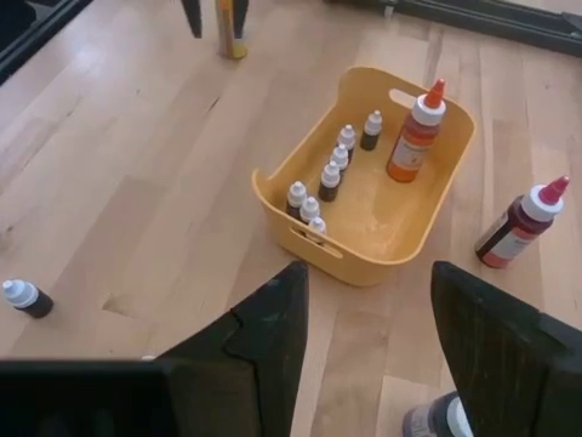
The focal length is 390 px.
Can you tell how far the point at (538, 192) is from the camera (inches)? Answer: 11.9 in
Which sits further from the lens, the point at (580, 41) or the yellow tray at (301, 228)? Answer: The point at (580, 41)
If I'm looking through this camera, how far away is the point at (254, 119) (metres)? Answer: 0.458 m
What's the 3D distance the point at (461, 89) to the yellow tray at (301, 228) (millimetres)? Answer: 355 mm
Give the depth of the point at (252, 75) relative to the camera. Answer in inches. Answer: 19.6 in
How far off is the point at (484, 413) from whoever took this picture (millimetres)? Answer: 74 mm
